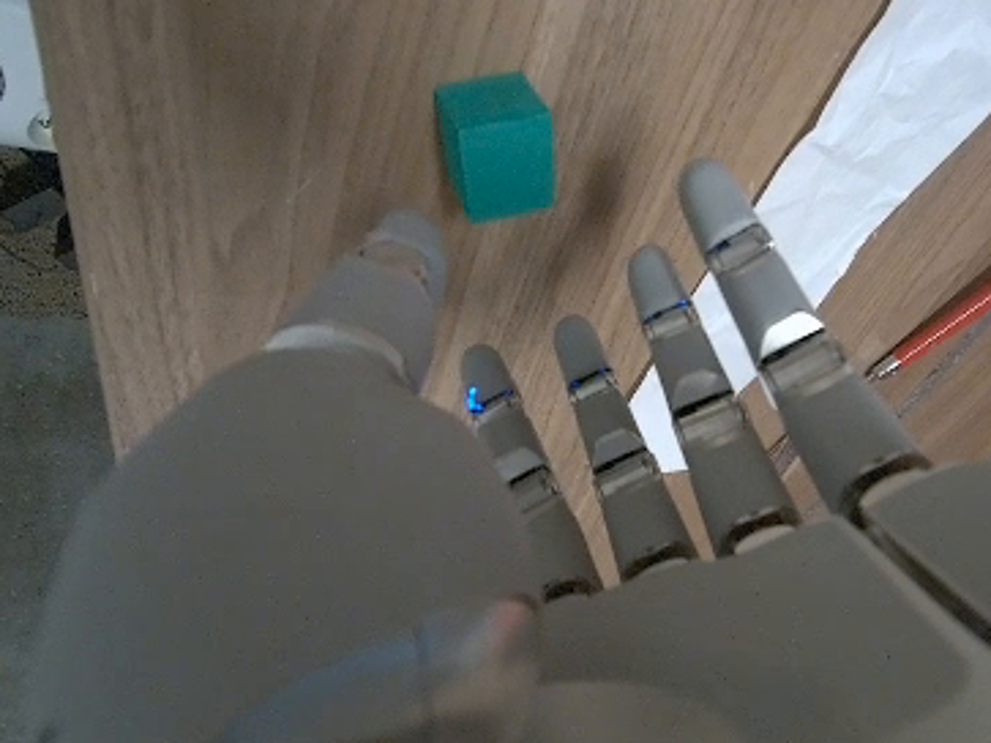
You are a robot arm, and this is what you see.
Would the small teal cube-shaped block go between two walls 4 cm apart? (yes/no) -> yes
